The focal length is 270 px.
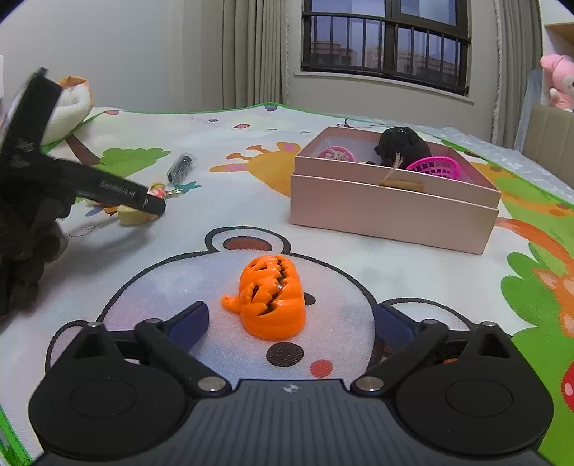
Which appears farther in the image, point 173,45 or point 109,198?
point 173,45

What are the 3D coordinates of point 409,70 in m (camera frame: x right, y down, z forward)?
(0.932, -1.349, 1.637)

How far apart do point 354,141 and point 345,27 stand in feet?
6.454

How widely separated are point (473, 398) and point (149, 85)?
1487 millimetres

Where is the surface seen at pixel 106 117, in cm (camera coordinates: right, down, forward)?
(-47.4, -32.0, 51.0)

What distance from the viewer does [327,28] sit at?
1.599 metres

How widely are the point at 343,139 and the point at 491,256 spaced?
26.5 cm

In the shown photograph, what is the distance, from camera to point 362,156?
382 millimetres

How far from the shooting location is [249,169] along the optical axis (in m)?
0.387

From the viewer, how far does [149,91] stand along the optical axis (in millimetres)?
1042

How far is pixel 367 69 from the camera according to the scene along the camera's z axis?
1.717m

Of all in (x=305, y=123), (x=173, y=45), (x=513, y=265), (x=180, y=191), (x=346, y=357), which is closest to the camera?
(x=346, y=357)

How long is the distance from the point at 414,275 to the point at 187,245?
0.191 meters

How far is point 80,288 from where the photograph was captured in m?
0.165

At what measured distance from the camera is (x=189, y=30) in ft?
3.744

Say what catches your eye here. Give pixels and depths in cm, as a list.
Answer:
- pink box [391, 208]: 22.1 cm
- orange pumpkin [271, 296]: 14.1 cm
- play mat [215, 136]: 61.3 cm

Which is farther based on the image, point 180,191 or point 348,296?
point 180,191

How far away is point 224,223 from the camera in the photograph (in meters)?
0.255
